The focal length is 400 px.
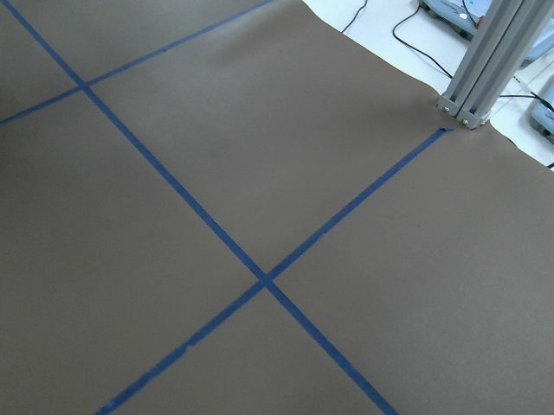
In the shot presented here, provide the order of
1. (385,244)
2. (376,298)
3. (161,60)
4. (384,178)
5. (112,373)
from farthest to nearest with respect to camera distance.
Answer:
(161,60), (384,178), (385,244), (376,298), (112,373)

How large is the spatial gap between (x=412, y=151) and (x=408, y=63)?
1.191ft

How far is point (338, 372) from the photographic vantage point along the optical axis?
38.8 cm

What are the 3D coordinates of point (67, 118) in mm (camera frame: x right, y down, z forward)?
(-290, -121, 549)

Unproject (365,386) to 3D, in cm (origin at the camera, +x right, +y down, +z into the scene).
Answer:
(8.4, 17.2, 38.3)

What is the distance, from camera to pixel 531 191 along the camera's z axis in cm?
52.2

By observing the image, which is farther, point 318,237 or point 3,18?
point 3,18

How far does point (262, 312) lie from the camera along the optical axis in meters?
0.416

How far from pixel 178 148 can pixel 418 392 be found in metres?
0.397

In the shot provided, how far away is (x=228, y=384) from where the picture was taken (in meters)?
0.377

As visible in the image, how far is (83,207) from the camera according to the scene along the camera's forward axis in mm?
474

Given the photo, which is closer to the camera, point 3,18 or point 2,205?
point 2,205

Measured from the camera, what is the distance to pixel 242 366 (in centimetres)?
38.6

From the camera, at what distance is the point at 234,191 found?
1.632 feet

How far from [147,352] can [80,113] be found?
351 millimetres

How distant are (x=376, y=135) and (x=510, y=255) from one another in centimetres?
22.7

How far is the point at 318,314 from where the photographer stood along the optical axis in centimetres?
41.9

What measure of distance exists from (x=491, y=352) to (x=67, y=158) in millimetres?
540

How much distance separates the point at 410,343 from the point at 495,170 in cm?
27.8

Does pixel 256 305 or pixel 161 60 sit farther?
pixel 161 60

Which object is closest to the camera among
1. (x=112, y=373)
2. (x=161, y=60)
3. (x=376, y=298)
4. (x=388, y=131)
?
(x=112, y=373)

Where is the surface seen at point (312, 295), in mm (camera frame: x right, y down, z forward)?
(37, 96, 430)

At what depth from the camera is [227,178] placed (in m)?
0.508
